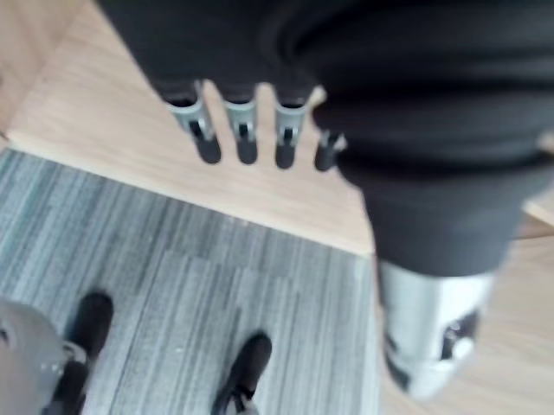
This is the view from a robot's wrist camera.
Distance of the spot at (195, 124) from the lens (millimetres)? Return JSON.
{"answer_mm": 115}

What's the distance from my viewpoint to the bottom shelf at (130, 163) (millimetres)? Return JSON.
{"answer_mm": 508}

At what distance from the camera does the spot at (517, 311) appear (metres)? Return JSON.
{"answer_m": 0.418}

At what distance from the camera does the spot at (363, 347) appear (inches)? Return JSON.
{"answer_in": 28.0}

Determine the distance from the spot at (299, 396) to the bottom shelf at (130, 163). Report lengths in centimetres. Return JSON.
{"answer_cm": 63.4}

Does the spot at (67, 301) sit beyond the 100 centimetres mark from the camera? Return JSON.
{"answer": false}

